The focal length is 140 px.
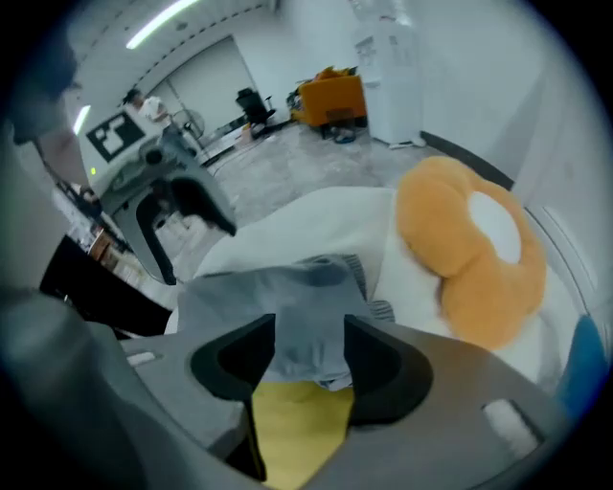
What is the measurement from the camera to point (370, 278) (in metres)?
0.18

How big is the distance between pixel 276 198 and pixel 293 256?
651 millimetres

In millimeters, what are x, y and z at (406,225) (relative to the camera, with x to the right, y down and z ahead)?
(112, -25, 144)

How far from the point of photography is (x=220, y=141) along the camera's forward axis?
2605 mm

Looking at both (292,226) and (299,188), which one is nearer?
(292,226)

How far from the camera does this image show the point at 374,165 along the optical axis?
0.71 meters

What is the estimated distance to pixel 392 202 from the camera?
0.708ft

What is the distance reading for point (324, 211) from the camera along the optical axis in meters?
0.24

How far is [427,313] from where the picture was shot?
0.437ft

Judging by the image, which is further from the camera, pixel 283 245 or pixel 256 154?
pixel 256 154

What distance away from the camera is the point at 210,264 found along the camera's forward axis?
10.07 inches

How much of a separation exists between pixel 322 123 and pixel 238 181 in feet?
2.97

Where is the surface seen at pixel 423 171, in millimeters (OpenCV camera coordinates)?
(155, -101, 149)

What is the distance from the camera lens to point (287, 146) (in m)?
1.39

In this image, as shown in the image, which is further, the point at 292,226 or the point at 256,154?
the point at 256,154

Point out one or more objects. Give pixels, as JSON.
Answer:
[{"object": "shorts", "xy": [279, 298]}]

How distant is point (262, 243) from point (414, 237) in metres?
0.22

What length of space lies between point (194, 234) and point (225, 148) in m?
2.79
